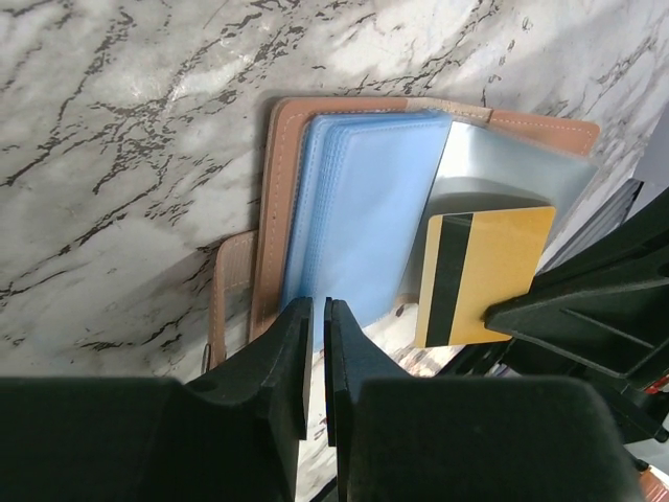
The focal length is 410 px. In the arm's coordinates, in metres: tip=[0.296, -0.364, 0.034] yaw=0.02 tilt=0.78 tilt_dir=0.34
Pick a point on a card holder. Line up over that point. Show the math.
Card holder: pixel (370, 166)
Where the gripper would land: (310, 300)
Gap right in the picture ≈ 0.025 m
Gap up in the picture ≈ 0.047 m
Picture right, in the arm's axes = (cos(yaw), sin(yaw)) = (cos(0.02), sin(0.02)) = (1.000, 0.020)
Picture up, in the arm's axes = (-sin(yaw), cos(yaw)) = (-0.020, 1.000)
Move = gap right × picture right + gap up × picture up = 0.025 × (1.000, 0.020) + 0.047 × (-0.020, 1.000) = (0.024, 0.048) m
Target = tip + move = (0.296, -0.364) + (0.024, 0.048) = (0.320, -0.316) m
Distance to move = √(0.024² + 0.048²) = 0.054 m
Lined up already (within 0.02 m)? 0.054 ≥ 0.02, so no
